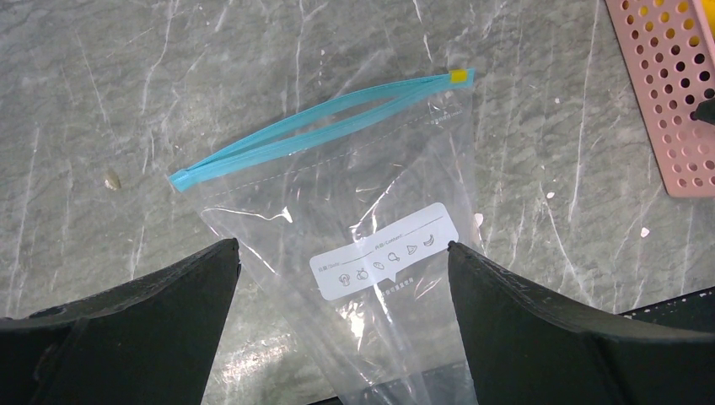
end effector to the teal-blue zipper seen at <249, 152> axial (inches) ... 5.0
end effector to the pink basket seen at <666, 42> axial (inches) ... 9.0
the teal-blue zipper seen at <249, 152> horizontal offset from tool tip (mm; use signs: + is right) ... -78
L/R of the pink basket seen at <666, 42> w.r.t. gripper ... right
